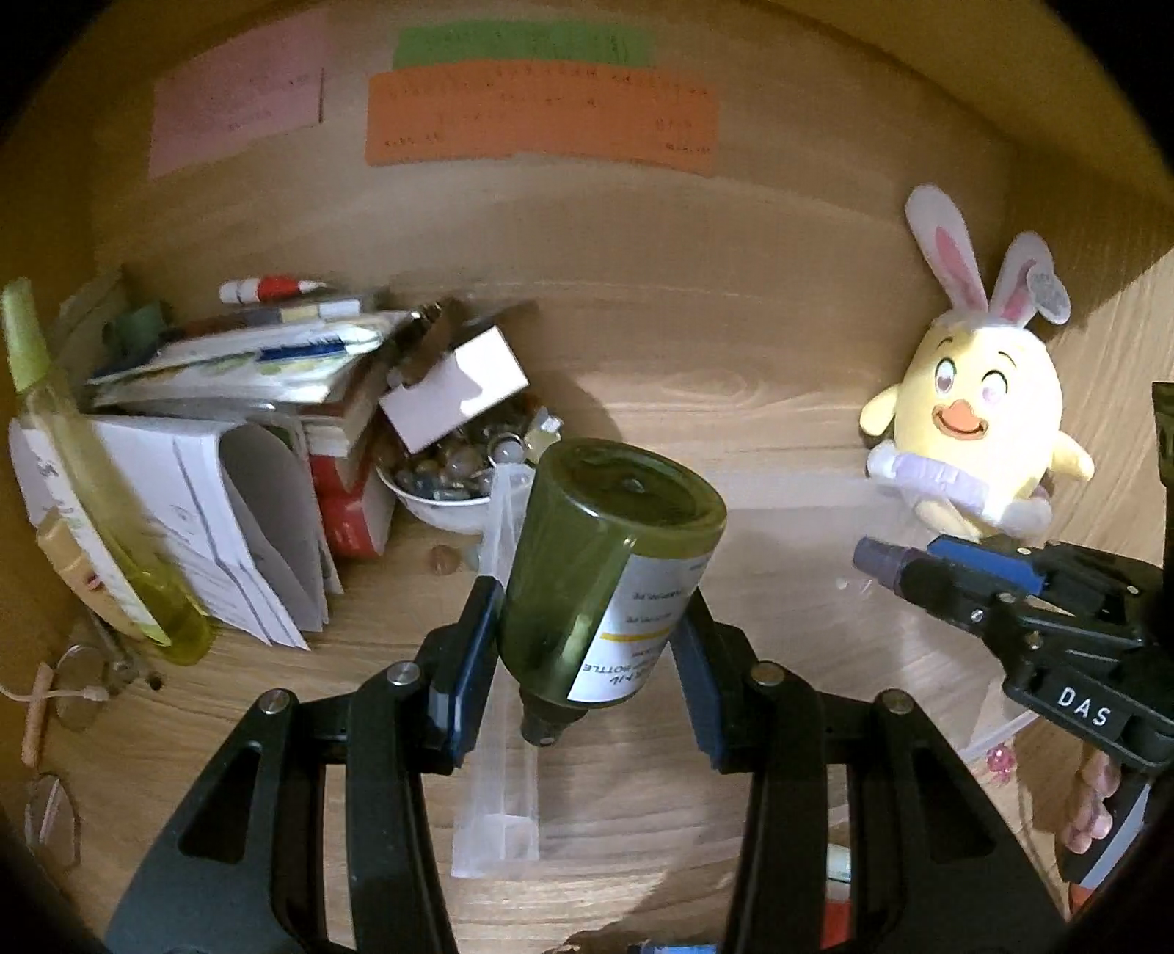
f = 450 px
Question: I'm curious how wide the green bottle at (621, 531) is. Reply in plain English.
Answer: 37 mm

